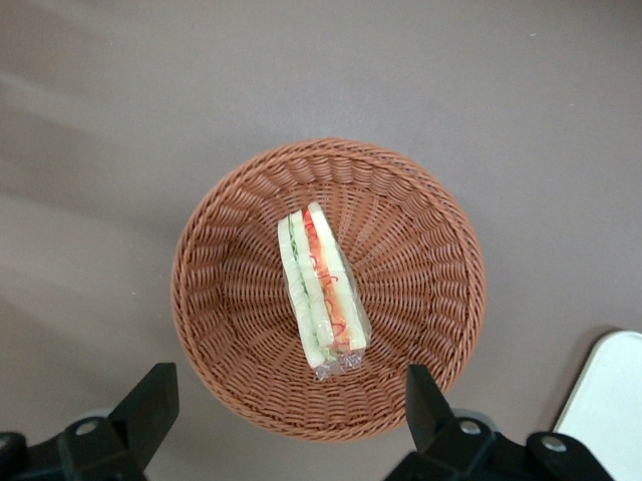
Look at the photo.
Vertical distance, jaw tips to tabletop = 25.1 cm
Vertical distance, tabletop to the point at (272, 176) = 4.0 cm
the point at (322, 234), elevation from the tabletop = 6.4 cm
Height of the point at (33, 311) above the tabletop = 0.0 cm
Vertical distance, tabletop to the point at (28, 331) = 0.0 cm
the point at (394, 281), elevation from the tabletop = 1.7 cm
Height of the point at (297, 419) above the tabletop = 4.4 cm
